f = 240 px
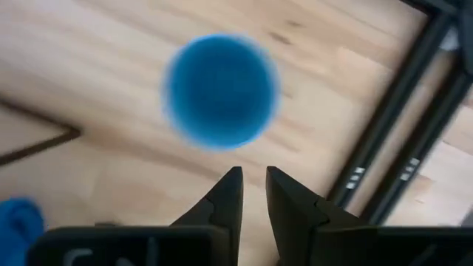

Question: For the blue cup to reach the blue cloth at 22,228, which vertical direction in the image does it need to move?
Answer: down

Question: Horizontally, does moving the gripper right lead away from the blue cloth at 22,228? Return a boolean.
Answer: True

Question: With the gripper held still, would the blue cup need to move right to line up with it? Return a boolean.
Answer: True

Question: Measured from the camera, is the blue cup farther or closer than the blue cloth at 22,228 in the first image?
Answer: closer

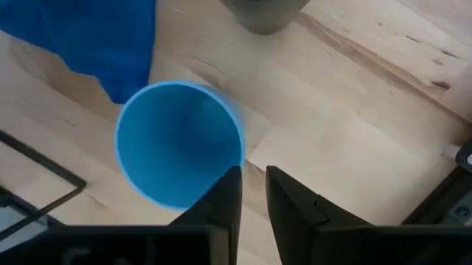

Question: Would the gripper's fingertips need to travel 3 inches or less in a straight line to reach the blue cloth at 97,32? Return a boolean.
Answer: False

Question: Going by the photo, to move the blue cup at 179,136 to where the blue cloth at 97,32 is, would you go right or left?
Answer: left

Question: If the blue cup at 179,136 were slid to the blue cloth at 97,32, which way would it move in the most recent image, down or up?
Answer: up

